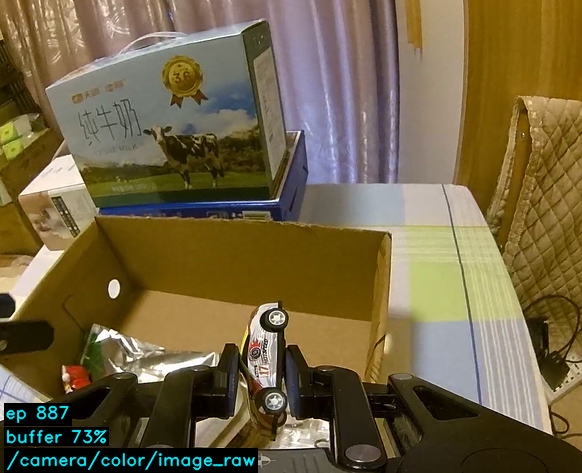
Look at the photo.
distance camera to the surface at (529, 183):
0.461 meters
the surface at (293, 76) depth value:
1.282 meters
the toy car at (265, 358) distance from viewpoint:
0.125 meters
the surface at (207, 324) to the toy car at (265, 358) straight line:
0.289 meters
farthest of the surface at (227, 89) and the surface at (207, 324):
the surface at (207, 324)
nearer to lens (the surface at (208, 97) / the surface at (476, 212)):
the surface at (208, 97)
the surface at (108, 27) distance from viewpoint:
1.184 meters
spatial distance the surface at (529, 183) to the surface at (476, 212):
0.109 meters
